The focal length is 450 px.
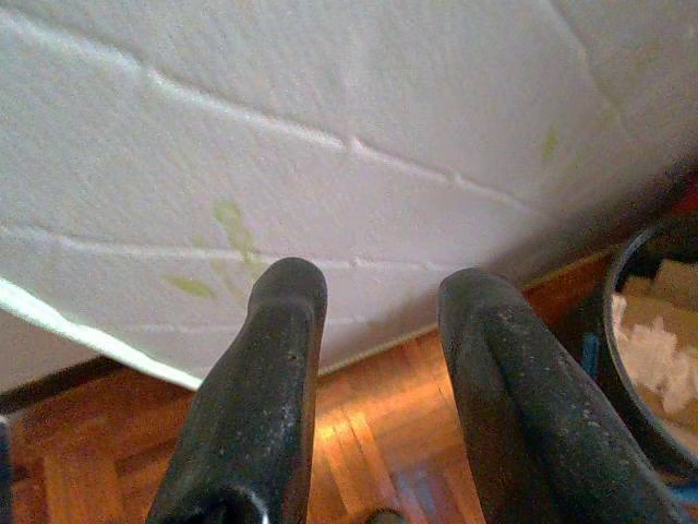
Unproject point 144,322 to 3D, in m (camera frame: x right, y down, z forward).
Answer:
(-0.159, 0.047, 0.345)

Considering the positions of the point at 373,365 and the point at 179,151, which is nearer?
the point at 179,151

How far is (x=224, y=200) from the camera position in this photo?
0.842 ft

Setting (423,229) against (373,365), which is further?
(373,365)

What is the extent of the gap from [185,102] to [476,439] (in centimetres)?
17.7

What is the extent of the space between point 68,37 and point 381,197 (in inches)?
8.24

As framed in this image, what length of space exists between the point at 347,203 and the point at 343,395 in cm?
44.7

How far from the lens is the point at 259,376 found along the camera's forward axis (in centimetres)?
6.2

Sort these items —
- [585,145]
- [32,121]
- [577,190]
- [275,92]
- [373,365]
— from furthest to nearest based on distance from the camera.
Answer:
[373,365], [577,190], [585,145], [275,92], [32,121]

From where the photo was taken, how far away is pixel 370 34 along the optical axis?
19.8 cm

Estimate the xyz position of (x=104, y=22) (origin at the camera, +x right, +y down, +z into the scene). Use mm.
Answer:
(-85, -83, 153)

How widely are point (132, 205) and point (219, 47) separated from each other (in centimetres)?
10.1

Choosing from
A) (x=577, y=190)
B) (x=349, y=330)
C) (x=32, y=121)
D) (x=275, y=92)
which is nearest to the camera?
(x=32, y=121)

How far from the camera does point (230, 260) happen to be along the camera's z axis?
0.316 m

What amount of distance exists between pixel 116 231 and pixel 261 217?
0.274 feet

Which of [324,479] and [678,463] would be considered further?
[324,479]

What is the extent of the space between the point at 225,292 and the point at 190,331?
68mm

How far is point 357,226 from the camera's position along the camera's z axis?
34.7 cm

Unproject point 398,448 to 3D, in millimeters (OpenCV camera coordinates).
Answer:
(72, 274, 656)

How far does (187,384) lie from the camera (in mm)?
512

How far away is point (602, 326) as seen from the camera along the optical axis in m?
0.429

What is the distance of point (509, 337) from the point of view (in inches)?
2.72

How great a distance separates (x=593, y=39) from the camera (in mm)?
268
